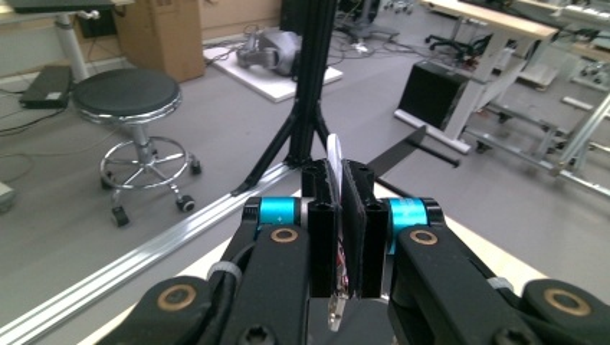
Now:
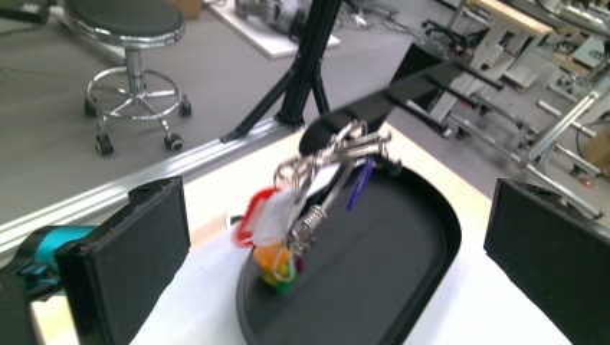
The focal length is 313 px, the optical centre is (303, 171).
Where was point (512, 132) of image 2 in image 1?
[539, 137]
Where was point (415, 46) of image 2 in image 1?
[417, 67]
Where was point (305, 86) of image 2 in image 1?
[308, 128]
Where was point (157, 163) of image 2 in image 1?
[172, 226]
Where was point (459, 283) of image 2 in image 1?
out of view
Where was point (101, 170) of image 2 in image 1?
[119, 241]
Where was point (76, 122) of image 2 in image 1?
[95, 197]
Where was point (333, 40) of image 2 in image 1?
[335, 74]
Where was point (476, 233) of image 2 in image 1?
hidden
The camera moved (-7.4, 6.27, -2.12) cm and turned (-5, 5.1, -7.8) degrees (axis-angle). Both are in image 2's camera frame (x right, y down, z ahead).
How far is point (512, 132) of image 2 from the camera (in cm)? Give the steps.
Match in image 1: (539, 137)
Lens distortion: small
Corrected for the turn = (539, 137) rotated by (5, -5.1, 7.8) degrees = (504, 141)
Disparity in y = 141 − 132 = 9 px, too small to triangulate
Estimated depth ≈ 221.1 cm
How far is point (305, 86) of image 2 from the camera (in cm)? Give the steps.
Match in image 1: (308, 128)
Lens distortion: small
Corrected for the turn = (308, 128) rotated by (5, -5.1, 7.8) degrees = (288, 99)
Disparity in x = 288 − 305 = -17 px
Pixels from centre = 288 − 303 = -15 px
Depth = (focal length × move right − pixels from centre × move ahead) ÷ disparity = (313 × (-7.4) − (-15) × (-2.12)) ÷ (-17) = (-2316.2 − 31.8) ÷ (-17) = -2348 ÷ (-17) = 138.1 cm
